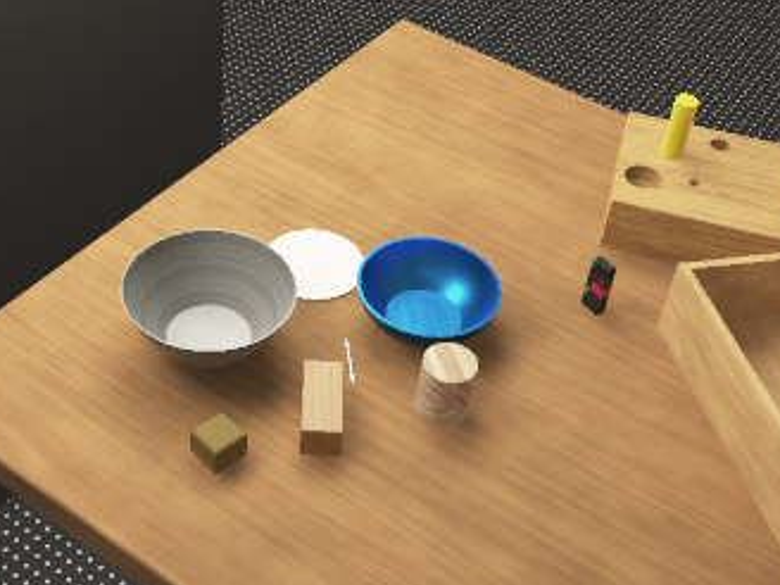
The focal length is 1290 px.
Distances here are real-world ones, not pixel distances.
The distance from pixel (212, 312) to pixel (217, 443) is 15.3 cm.
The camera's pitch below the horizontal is 43 deg.
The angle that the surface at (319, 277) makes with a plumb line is 90 deg.
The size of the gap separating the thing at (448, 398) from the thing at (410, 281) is 1.3 cm.
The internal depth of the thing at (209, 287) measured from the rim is 5.2 cm.
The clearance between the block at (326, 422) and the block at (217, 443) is 3.9 cm.
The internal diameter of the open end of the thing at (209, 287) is 13.3 cm.
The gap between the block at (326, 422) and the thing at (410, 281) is 4.6 cm.
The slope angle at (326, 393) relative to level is 0 deg.
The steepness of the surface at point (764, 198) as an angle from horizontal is 0 deg.
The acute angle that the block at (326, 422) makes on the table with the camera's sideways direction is 89 deg.
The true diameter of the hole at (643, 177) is 3.4 cm.
